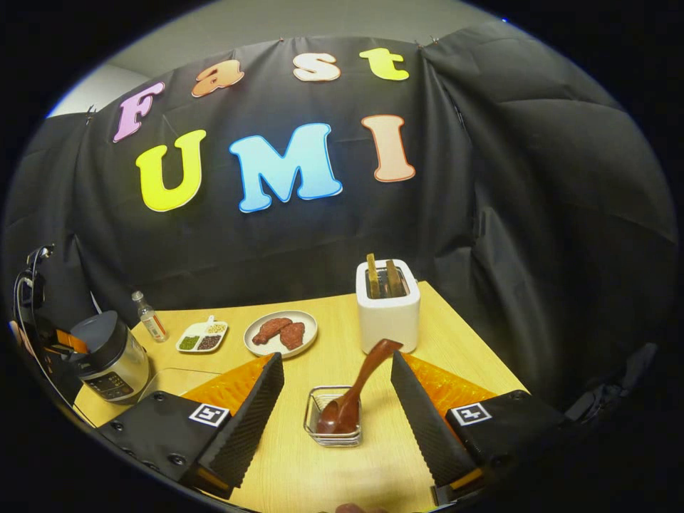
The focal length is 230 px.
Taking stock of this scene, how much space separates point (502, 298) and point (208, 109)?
4.778ft

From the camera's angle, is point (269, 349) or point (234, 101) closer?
point (269, 349)

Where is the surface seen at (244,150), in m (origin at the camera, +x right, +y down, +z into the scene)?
(-0.355, -0.443, 0.704)

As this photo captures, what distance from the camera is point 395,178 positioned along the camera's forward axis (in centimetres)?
83.5

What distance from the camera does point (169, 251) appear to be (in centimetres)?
74.9

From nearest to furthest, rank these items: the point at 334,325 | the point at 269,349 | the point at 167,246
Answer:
the point at 269,349 < the point at 334,325 < the point at 167,246

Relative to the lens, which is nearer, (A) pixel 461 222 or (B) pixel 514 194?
(B) pixel 514 194

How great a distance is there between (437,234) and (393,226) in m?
0.200

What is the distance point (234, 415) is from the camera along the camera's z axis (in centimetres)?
6.2

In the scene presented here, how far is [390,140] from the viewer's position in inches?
31.32

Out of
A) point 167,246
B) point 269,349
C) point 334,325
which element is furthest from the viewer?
point 167,246

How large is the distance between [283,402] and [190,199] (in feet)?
2.709

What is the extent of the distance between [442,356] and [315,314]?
0.402 meters

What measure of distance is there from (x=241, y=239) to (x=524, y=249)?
106.5 centimetres

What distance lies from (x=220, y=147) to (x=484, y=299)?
1.261 meters

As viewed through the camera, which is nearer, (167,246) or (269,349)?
(269,349)

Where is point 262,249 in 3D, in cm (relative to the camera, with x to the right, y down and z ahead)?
(-29.2, -2.9, 81.0)

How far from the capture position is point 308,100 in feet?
2.315

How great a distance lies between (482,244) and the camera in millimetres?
816

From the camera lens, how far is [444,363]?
0.390 metres

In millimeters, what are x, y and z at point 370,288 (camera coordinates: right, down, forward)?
(59, 75, 473)

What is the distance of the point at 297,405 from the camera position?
338mm

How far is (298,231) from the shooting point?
816 mm
